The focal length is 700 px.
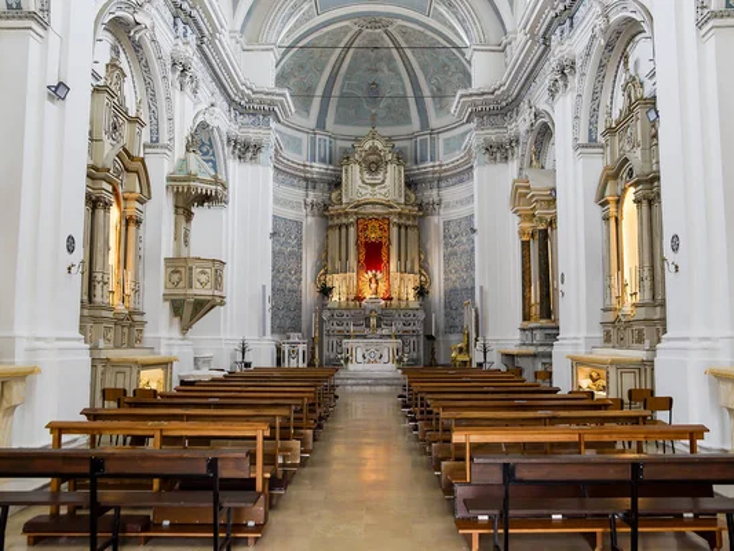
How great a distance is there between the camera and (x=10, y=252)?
23.5ft

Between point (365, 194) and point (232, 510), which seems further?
point (365, 194)

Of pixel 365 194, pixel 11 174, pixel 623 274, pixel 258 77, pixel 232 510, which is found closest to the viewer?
pixel 232 510

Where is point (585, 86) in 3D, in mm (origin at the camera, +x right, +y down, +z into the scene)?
(4072, -3520, 12909)

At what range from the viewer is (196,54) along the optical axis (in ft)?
50.0

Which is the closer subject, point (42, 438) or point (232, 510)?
point (232, 510)

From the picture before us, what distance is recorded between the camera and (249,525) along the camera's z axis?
4.73 metres

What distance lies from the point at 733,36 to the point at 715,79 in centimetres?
50

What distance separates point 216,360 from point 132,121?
23.3ft

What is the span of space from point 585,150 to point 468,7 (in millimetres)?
9194

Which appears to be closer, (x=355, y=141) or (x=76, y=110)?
(x=76, y=110)

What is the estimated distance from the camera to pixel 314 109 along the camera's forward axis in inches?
1005

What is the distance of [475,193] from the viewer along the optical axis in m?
20.3

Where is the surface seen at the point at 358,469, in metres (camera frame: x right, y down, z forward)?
(-0.08, 2.00, 7.18)

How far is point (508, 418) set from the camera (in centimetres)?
577

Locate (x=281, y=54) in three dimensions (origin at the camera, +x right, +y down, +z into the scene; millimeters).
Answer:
(-2820, -7306, 23042)

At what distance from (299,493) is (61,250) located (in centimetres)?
404

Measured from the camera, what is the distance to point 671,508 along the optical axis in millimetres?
3901

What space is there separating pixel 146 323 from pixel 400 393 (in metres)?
5.64

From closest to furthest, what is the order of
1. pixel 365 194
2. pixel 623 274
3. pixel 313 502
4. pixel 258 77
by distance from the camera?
pixel 313 502
pixel 623 274
pixel 258 77
pixel 365 194

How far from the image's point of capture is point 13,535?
492 cm

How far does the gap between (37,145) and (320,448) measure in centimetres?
468

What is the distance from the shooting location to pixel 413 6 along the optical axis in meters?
22.3
